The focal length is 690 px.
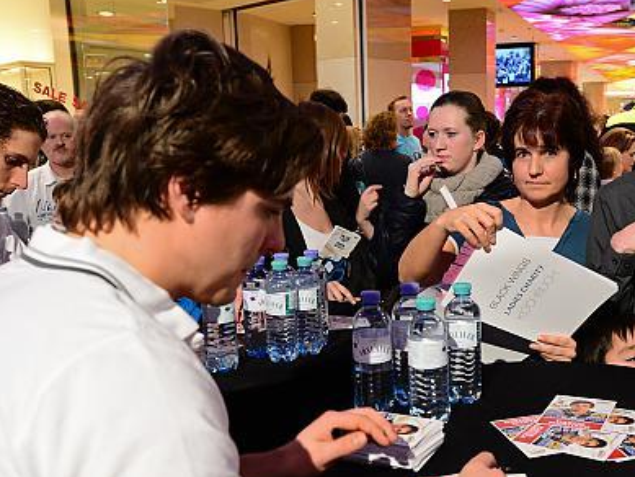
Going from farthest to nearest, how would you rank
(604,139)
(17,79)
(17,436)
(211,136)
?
(17,79) > (604,139) > (211,136) > (17,436)

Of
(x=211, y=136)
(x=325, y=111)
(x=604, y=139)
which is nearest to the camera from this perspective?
(x=211, y=136)

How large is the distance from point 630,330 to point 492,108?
10.3 m

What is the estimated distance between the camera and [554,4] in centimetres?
1228

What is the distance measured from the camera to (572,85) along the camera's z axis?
246 cm

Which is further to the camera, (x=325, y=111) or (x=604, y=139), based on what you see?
(x=604, y=139)

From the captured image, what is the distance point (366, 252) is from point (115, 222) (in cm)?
199

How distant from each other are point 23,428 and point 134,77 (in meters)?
0.48

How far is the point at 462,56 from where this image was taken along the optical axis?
11521mm

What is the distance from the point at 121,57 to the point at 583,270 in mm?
1309

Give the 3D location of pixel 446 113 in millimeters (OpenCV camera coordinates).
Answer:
(557, -536, 2943)

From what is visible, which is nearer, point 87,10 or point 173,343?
point 173,343

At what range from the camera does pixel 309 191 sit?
3.30 metres

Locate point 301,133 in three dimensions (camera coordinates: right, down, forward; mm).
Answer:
(-22, -151, 1007)

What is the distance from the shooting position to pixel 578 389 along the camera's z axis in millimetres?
1671

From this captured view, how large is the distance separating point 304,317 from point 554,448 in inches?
46.6

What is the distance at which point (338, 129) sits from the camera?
3.42 metres

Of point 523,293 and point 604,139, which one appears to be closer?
point 523,293

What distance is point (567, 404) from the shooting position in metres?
1.58

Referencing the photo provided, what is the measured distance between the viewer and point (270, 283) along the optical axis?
246 cm

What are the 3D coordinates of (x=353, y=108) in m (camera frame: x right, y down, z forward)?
(0.50, -1.73, 9.32)

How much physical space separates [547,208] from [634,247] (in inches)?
15.1

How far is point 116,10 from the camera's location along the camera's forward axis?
9021 mm
